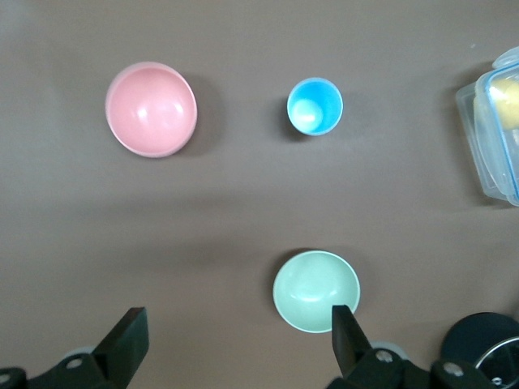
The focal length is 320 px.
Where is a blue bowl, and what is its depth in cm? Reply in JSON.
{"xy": [314, 104], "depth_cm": 50.2}
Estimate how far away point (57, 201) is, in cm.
53.2
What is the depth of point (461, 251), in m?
0.535
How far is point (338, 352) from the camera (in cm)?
13.6
